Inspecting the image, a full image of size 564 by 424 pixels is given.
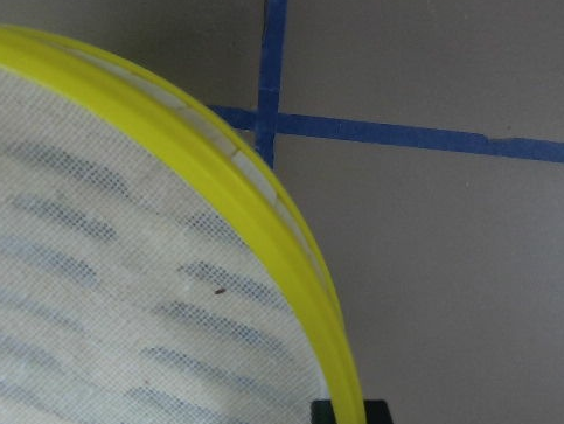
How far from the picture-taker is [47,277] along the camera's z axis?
150 mm

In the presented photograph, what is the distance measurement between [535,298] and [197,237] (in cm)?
21.8

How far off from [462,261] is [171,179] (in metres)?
0.193

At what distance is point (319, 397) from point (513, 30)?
7.64 inches

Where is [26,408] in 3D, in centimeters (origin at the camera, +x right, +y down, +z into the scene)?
(-7.6, 5.9, 16.3)

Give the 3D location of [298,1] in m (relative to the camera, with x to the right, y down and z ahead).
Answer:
(0.008, -0.096, 0.250)

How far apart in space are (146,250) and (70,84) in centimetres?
5.1

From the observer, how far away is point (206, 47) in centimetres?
25.8

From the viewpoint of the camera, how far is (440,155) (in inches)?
10.43

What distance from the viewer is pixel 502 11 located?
246 mm

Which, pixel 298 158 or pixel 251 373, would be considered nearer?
pixel 251 373

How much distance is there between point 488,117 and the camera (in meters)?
0.259

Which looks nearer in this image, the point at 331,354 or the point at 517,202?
the point at 331,354

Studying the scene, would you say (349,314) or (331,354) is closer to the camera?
(331,354)

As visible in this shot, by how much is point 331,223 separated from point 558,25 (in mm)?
142

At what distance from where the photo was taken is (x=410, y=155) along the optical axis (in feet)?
0.872

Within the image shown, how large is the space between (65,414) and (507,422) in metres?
0.254

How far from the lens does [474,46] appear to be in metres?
0.250

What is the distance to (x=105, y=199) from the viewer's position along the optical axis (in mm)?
140

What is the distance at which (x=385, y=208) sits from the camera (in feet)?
0.899

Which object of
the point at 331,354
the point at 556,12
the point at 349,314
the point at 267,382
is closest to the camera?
the point at 331,354

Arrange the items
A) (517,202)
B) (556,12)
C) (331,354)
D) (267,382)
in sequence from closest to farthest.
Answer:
(331,354) → (267,382) → (556,12) → (517,202)

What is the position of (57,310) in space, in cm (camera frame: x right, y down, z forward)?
(-6.2, 2.7, 15.2)
